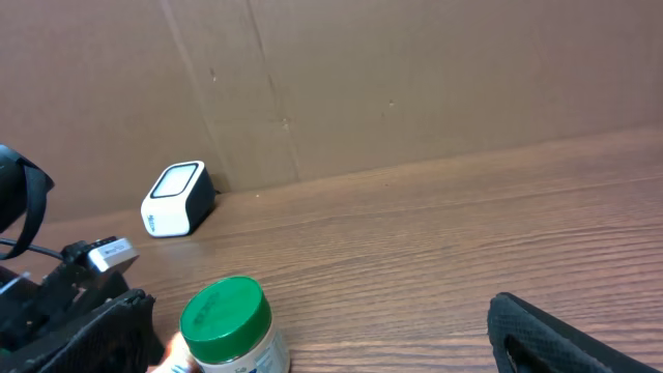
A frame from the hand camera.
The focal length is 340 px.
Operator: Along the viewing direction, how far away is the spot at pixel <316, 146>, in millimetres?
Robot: I'd estimate 628 millimetres.
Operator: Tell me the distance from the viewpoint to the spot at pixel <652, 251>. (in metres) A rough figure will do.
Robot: That's 0.32 metres.
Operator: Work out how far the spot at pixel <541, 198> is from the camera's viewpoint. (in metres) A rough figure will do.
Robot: The camera is 0.43 metres from the spot at pixel <541, 198>.
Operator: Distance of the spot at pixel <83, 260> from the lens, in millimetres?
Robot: The depth is 304 millimetres.
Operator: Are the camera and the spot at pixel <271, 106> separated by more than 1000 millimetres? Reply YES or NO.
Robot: NO
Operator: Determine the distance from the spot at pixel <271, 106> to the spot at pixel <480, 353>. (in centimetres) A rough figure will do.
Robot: Close to 49 centimetres.
